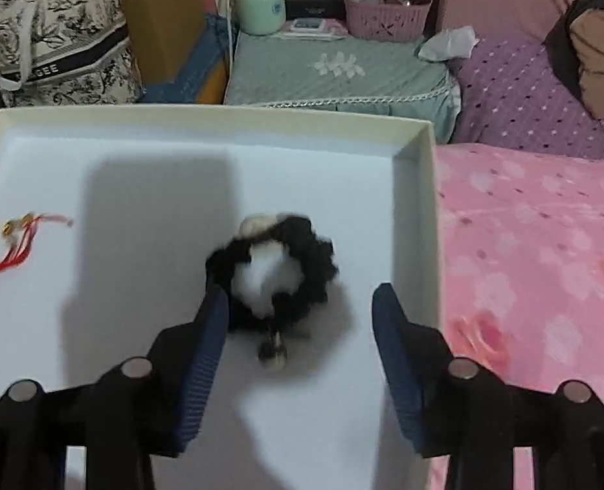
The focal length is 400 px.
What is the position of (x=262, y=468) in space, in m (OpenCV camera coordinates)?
(-0.018, 0.107, 0.166)

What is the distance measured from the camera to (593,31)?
1.952ft

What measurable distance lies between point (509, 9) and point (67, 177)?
0.86 metres

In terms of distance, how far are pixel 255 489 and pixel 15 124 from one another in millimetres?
314

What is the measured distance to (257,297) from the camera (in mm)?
204

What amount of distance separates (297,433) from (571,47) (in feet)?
2.91

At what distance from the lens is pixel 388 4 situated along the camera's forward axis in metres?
0.72

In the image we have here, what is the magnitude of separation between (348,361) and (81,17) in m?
0.60

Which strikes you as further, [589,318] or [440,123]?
[440,123]

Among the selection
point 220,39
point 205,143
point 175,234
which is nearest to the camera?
point 175,234

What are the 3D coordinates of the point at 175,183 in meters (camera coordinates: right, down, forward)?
(-0.080, -0.037, 0.239)

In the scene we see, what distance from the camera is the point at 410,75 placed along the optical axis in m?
0.73

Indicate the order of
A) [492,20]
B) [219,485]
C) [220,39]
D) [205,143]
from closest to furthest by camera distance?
[219,485] < [205,143] < [492,20] < [220,39]

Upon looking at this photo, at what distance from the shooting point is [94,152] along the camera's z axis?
10.03 inches

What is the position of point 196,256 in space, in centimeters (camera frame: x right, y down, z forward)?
(-5.8, 0.7, 21.7)

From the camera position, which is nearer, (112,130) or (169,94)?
(112,130)

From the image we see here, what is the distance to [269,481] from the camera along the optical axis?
163mm

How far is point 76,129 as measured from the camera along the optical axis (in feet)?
0.83

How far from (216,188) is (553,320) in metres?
0.21

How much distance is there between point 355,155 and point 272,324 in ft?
0.39

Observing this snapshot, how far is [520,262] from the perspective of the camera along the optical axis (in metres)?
0.20

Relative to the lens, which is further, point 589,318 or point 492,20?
point 492,20

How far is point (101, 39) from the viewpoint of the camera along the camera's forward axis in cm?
52.3
